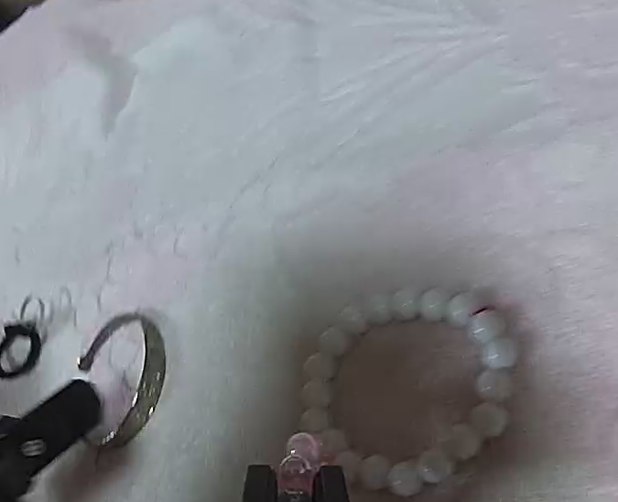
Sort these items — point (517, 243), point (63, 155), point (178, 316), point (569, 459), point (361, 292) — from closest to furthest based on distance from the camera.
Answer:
point (569, 459) < point (517, 243) < point (361, 292) < point (178, 316) < point (63, 155)

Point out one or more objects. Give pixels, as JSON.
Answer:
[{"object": "hair tie", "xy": [17, 332]}, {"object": "white bead bracelet", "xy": [496, 389]}, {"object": "clear pink bead bracelet", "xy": [301, 446]}, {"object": "bangle", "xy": [150, 380]}]

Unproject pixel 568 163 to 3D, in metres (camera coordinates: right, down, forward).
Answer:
(0.087, -0.031, 0.174)

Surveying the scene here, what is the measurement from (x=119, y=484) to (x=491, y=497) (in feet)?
0.477

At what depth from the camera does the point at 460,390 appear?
0.497 feet

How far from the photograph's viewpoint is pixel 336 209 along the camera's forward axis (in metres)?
0.215

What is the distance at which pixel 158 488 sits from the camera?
0.189 m

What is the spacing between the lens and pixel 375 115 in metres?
0.233

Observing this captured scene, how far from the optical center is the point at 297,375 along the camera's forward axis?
0.184 meters

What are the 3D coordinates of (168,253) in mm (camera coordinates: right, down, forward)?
(-65, 0, 259)

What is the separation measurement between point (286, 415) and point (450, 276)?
2.74 inches

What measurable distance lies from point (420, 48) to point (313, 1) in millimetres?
119

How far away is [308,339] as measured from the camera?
18.9 centimetres

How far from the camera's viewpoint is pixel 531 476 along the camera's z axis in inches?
5.12

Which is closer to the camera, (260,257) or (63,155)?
(260,257)

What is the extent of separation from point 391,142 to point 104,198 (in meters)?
0.193

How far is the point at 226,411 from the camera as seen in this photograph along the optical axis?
7.53 inches

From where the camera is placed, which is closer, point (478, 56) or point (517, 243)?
point (517, 243)
